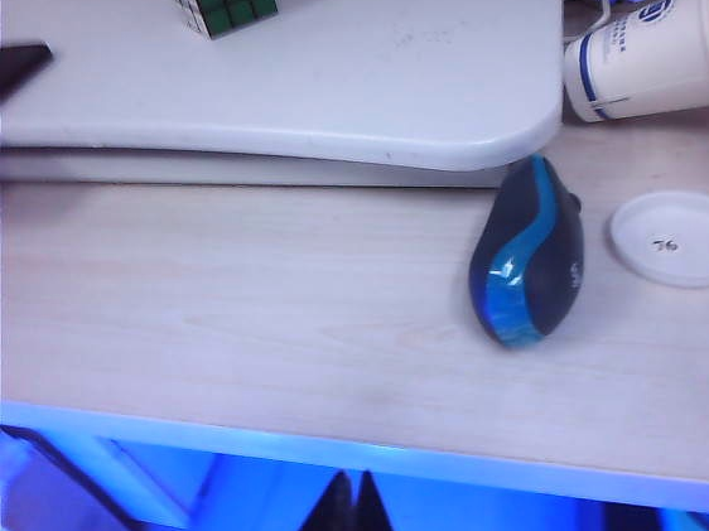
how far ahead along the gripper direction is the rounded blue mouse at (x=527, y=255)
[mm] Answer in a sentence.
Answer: To be level with the rounded blue mouse at (x=527, y=255), the gripper must still advance 136 mm.
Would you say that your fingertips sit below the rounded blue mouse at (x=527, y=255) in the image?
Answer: Yes.
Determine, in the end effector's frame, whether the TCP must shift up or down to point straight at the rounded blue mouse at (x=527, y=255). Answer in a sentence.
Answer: For pointing at the rounded blue mouse at (x=527, y=255), the required vertical shift in the gripper's frame is down.
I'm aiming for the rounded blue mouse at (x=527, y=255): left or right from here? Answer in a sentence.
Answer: To reach the rounded blue mouse at (x=527, y=255), the hand has to go right.
